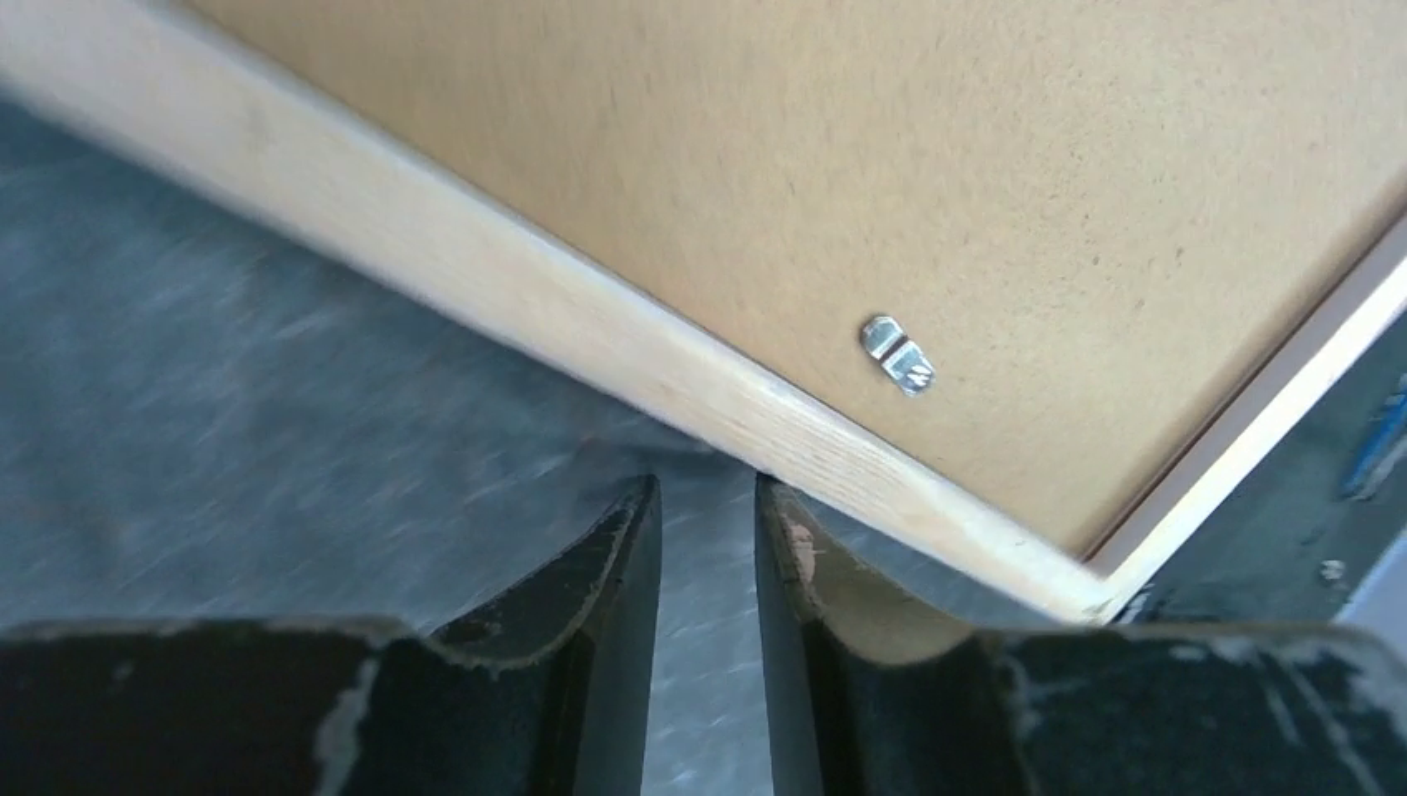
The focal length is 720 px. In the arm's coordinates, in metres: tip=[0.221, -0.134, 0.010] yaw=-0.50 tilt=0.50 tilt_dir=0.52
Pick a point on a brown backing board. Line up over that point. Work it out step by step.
Brown backing board: pixel (1082, 181)
Where the gripper would land: (698, 476)
Error right in the picture ≈ 0.078 m
Error up in the picture ≈ 0.059 m
Picture right, in the arm's axes = (cos(yaw), sin(yaw)) = (cos(-0.50), sin(-0.50)) = (0.878, -0.479)
Picture up, in the arm's axes = (-sin(yaw), cos(yaw)) = (0.479, 0.878)
Move = error right × picture right + error up × picture up = 0.078 × (0.878, -0.479) + 0.059 × (0.479, 0.878) = (0.097, 0.014) m
Goal = tip + move = (0.221, -0.134) + (0.097, 0.014) = (0.318, -0.120) m
Distance to move = √(0.097² + 0.014²) = 0.098 m
Lined up already (within 0.02 m)? 0.098 ≥ 0.02, so no
